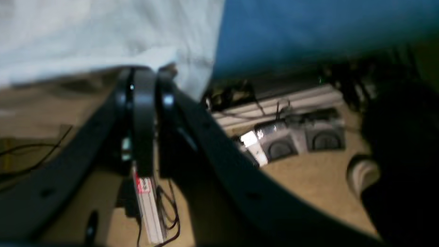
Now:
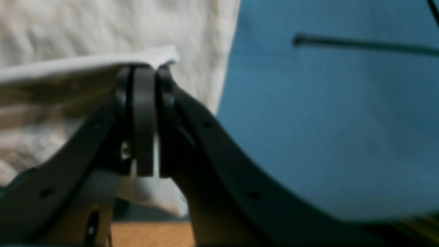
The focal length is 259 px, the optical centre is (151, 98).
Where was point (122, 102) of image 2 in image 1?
on the gripper
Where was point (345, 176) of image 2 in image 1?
[376, 0]
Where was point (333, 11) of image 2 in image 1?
out of view
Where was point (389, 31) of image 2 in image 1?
out of view
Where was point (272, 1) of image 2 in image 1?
out of view
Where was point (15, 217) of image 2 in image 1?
on the gripper
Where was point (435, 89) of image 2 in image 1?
out of view
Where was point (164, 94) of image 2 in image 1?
on the gripper
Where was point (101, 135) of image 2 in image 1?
on the gripper
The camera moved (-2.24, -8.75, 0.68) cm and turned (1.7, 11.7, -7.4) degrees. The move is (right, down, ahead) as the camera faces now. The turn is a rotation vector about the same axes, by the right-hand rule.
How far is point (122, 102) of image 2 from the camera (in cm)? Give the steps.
Match in image 1: it moves with the camera, so can't triangulate
Depth ≈ 9.4 cm
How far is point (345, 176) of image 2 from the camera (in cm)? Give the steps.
Match in image 1: (376, 0)
Lens distortion: small
With the camera's turn undone = (376, 0) rotated by (-1.7, -11.7, 7.4) degrees = (303, 44)
Shift in y = 44 - 176 = -132 px
Pixels from centre = 44 - 98 = -54 px
Depth = (focal length * move down - pixels from centre * move ahead) / shift = (259 * (-8.75) - (-54) * 0.68) / (-132) = (-2266.25 - (-36.72)) / (-132) = -2229.53 / (-132) = 16.9 cm
